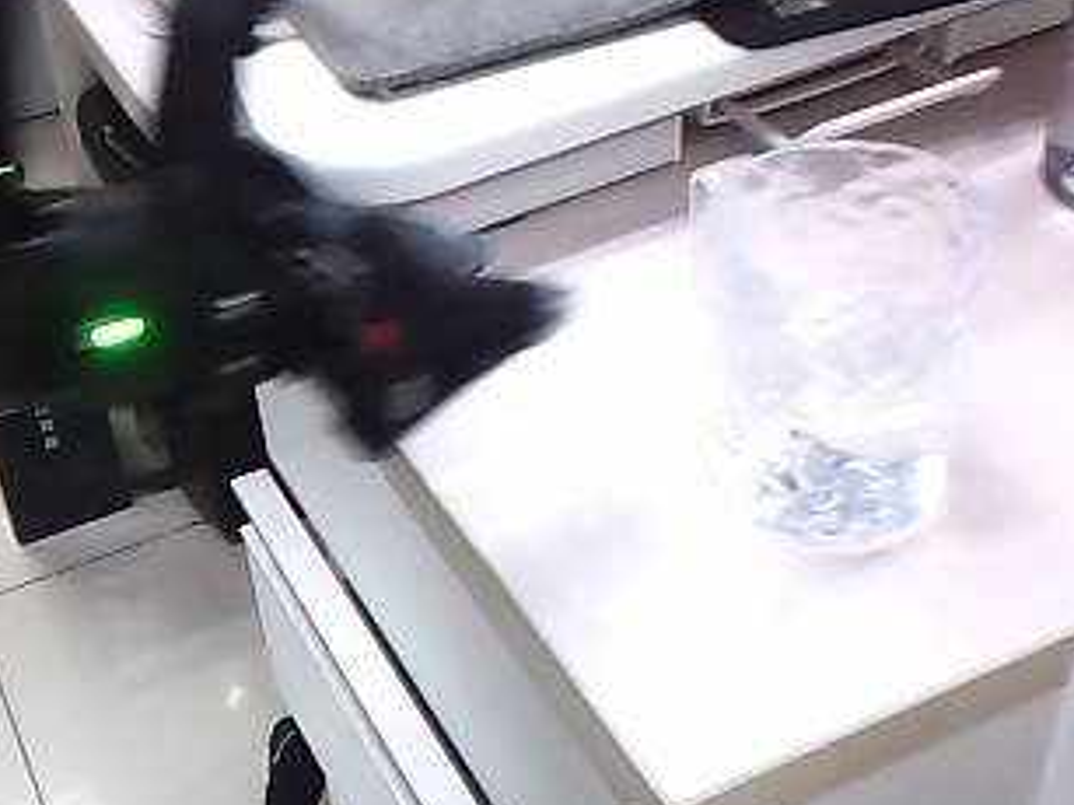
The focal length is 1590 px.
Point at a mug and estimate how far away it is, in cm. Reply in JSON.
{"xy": [827, 341], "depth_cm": 43.4}
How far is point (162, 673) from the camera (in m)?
1.511
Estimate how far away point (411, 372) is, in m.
0.415
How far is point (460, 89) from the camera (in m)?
0.596
